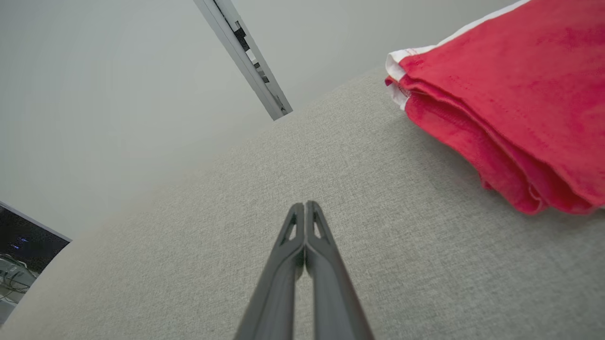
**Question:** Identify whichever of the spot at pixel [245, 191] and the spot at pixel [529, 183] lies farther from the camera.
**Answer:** the spot at pixel [245, 191]

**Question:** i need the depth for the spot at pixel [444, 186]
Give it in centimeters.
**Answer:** 16.2 cm

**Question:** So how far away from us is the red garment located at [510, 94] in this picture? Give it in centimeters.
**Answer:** 12.2 cm

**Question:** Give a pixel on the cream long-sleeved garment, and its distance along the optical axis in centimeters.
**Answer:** can't see any cream long-sleeved garment

